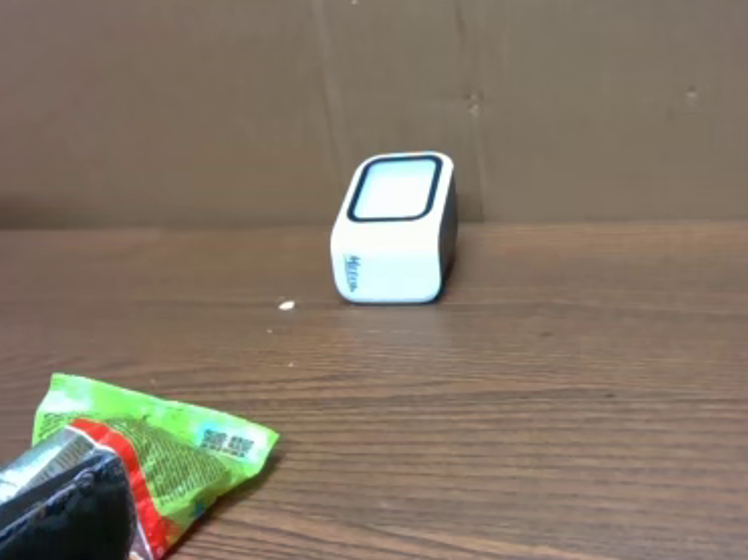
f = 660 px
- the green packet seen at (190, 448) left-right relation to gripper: left
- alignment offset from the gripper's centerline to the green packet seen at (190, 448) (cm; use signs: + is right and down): [-14, 18]
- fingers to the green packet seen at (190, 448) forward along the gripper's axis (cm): 21
